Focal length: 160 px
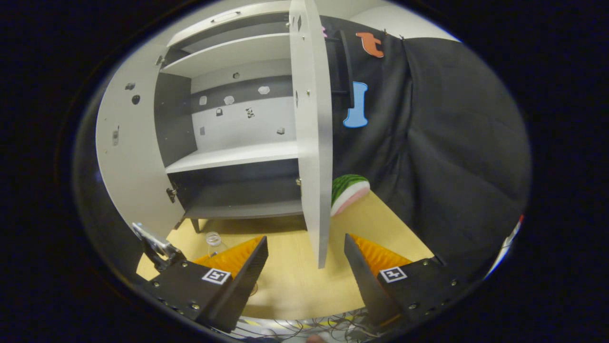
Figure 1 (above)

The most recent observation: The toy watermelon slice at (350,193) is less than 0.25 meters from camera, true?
no
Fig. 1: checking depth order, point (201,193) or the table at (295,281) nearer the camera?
table at (295,281)
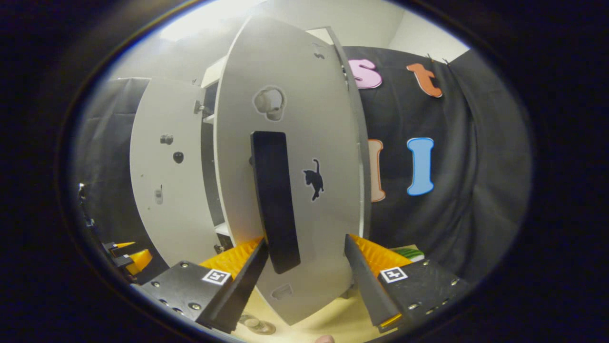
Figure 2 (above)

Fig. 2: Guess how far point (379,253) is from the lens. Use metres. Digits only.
0.097
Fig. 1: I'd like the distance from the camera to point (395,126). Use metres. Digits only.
0.772
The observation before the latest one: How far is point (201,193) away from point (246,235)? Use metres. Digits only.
0.327
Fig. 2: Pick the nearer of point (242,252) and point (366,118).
point (242,252)
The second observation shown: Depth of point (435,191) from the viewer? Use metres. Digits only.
0.536
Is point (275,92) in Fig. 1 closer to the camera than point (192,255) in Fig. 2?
no
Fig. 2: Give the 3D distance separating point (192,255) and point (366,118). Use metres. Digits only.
0.901
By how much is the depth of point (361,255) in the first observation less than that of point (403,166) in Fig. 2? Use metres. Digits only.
0.476
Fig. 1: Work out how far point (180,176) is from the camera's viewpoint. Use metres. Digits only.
0.470
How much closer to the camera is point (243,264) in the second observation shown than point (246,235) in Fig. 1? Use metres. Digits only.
0.437
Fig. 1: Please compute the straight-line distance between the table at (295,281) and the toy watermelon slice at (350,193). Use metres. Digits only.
0.440
